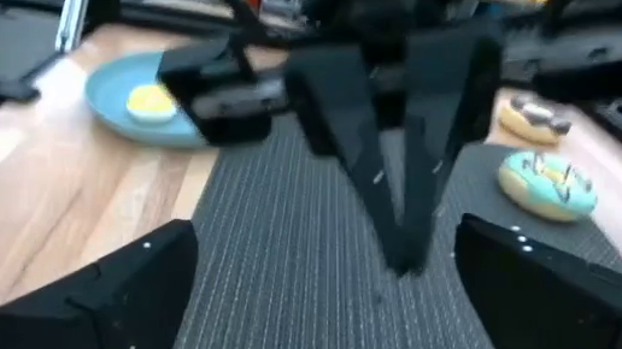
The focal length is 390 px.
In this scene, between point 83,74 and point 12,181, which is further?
point 83,74

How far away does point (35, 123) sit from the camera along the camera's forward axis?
330mm

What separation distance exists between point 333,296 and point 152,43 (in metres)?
0.429

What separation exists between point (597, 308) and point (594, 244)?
0.353 m

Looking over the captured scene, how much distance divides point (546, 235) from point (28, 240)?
15.74 inches

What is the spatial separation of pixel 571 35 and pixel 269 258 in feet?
0.671

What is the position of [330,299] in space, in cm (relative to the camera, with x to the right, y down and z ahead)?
(1.2, 7.9, 25.1)

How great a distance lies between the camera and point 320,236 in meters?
0.293

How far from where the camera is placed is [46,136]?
1.045 ft

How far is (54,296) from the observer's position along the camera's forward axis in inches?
2.34

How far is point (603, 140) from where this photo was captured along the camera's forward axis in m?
0.541

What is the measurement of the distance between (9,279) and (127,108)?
193mm

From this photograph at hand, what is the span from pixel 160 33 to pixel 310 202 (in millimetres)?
384

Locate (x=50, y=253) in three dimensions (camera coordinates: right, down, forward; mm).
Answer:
(-162, 49, 233)

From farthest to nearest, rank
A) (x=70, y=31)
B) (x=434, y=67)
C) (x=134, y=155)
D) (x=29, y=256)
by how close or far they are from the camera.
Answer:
(x=70, y=31)
(x=134, y=155)
(x=29, y=256)
(x=434, y=67)

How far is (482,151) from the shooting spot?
0.450m

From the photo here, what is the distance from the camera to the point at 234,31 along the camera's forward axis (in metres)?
0.554

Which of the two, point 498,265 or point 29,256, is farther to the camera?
point 29,256

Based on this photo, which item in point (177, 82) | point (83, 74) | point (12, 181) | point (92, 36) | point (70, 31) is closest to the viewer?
point (177, 82)

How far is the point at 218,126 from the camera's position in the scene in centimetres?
18.7

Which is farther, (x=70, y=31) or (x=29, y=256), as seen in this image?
(x=70, y=31)

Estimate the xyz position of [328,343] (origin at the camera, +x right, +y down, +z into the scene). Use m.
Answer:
(0.010, 0.097, 0.227)

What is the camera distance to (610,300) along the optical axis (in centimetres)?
6.4
